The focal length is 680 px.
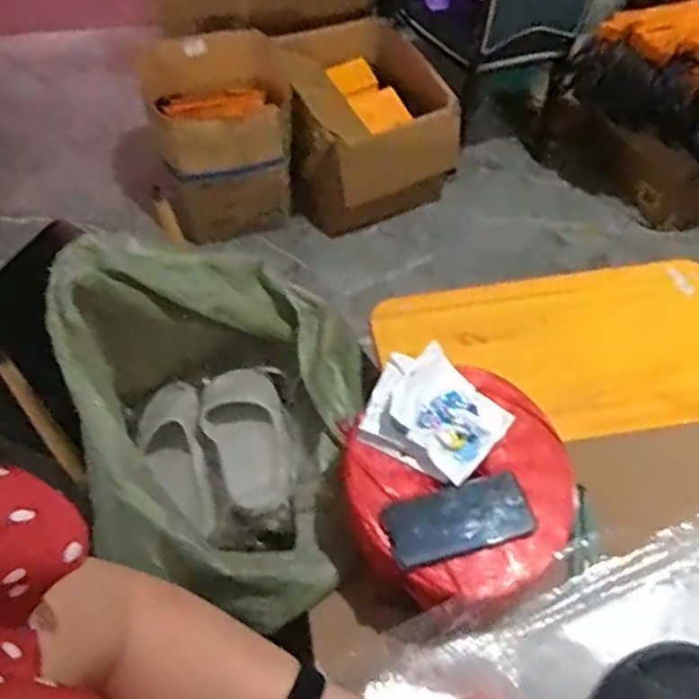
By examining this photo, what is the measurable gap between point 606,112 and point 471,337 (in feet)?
4.562

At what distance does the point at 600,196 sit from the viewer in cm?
228.1

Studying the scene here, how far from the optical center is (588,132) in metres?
2.179

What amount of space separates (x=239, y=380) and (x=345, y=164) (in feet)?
3.302

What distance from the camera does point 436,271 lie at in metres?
2.098

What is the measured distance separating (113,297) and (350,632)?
52.3 centimetres

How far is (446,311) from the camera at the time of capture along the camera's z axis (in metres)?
1.102

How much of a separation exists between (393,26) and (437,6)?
0.181 metres

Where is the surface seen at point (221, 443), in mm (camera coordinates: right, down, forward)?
(-185, 135, 973)

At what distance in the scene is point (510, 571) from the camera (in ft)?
2.432

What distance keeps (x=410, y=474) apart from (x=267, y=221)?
4.717ft

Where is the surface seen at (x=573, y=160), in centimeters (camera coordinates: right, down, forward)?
(74.8, -63.1, 225.3)

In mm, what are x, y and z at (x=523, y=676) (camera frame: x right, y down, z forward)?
(138, 260, 537)

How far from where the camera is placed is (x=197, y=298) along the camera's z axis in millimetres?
961

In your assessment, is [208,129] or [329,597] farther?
[208,129]

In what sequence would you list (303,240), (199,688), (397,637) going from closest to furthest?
(199,688) < (397,637) < (303,240)

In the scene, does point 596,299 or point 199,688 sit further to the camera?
point 596,299

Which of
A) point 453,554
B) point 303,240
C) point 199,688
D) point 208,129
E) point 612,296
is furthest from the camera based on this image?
point 303,240

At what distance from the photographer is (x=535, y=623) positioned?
0.557 metres

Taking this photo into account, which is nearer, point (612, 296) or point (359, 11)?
point (612, 296)

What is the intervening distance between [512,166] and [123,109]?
1.305 meters

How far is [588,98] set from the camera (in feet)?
6.963

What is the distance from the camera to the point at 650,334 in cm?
113.5
